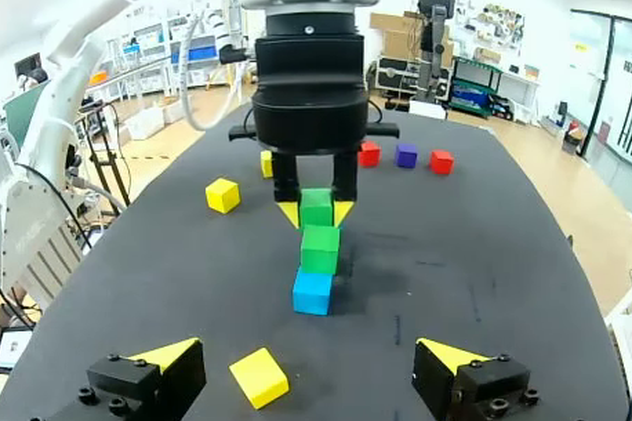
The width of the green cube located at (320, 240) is 2.8 centimeters.
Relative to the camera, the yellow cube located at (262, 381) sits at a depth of 17.8 centimeters.
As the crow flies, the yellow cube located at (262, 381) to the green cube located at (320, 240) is 11.9 centimeters.
